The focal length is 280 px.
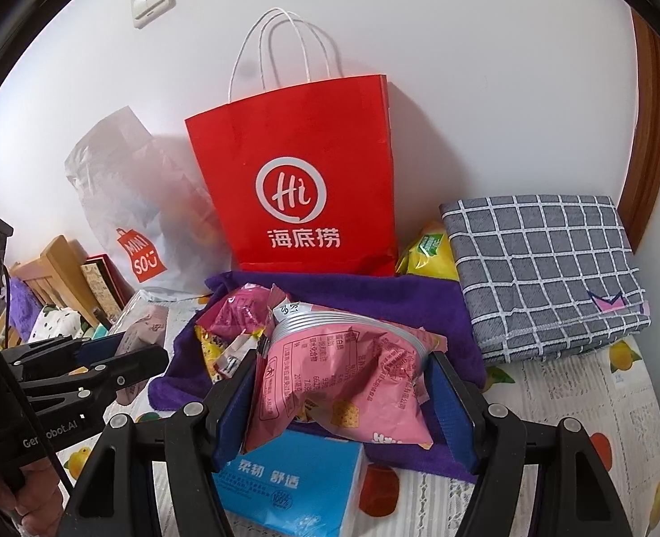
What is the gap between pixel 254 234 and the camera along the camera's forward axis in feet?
1.155

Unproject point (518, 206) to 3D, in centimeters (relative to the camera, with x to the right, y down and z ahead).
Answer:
(26.3, -9.1, 31.7)

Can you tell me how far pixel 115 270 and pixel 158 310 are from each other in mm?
723

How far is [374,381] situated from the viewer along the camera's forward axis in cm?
9.0

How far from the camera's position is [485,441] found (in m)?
0.057

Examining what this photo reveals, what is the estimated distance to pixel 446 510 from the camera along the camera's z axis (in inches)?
5.84

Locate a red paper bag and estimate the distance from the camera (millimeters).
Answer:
(304, 178), 285 millimeters

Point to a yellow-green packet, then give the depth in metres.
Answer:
(431, 252), 0.342 metres

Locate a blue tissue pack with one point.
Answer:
[291, 485]

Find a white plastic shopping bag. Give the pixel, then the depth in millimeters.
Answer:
[129,201], 288 millimeters

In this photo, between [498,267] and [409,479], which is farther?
[498,267]

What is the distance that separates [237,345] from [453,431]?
25.8cm

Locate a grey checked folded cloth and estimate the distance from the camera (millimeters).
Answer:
(547, 275), 276 millimeters

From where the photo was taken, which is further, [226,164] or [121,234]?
[121,234]

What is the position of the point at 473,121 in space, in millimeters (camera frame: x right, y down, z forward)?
(190, -204, 300)

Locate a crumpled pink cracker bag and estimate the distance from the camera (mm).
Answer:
[340, 381], 88 mm

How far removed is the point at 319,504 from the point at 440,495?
0.110m

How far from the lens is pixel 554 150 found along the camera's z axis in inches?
11.20

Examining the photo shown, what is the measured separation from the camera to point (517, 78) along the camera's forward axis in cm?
24.0

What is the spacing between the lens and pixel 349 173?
27.4 centimetres

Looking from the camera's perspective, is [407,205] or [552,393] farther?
[407,205]

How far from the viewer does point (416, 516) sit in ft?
0.497
